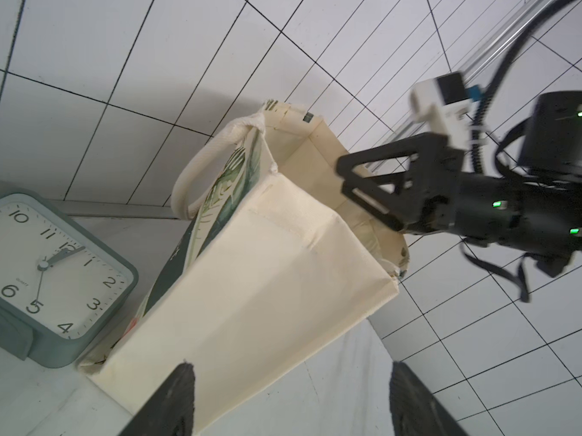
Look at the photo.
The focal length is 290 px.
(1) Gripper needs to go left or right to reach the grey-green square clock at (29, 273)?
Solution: left
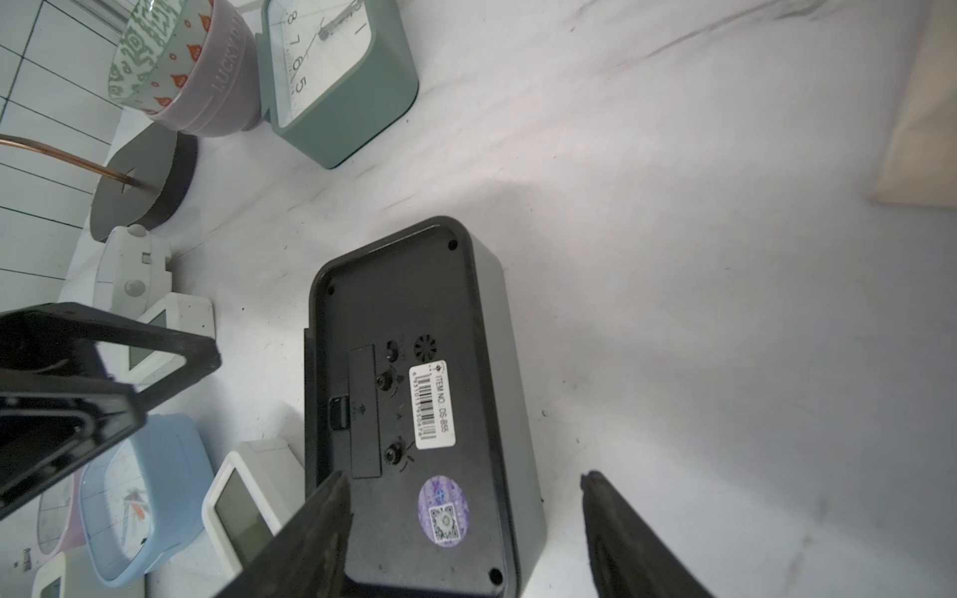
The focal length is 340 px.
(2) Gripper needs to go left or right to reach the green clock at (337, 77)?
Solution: left
